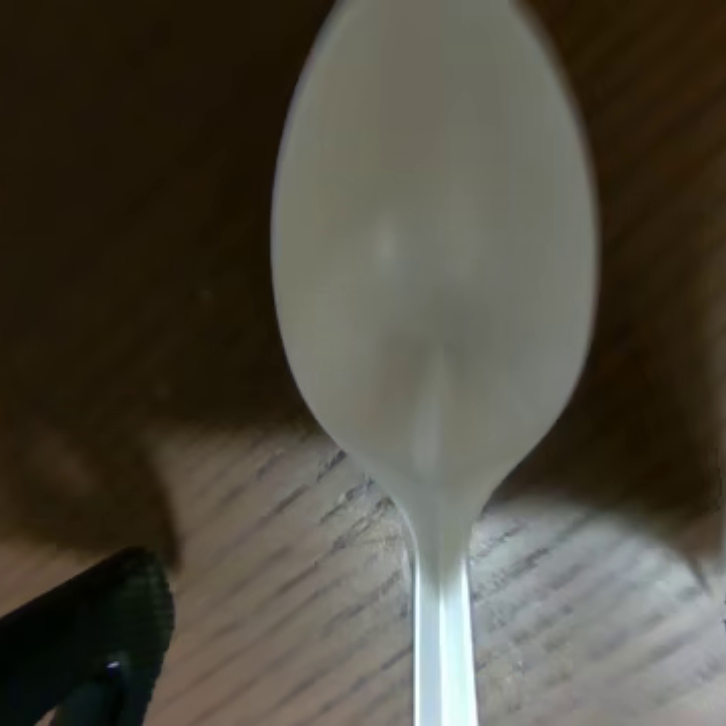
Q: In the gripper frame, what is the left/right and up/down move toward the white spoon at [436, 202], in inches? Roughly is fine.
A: right by 0 inches, then up by 2 inches
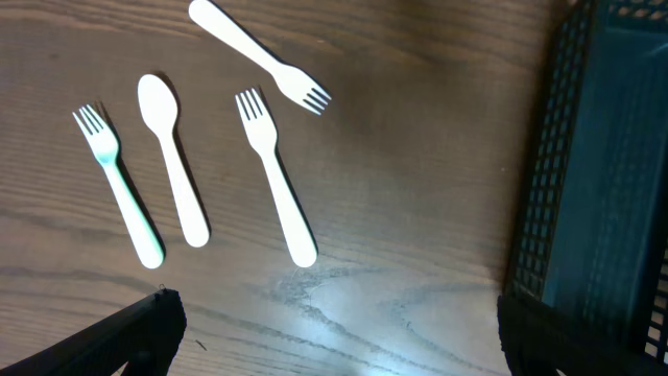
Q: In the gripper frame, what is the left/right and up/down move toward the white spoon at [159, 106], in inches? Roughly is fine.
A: left by 6 inches, then up by 0 inches
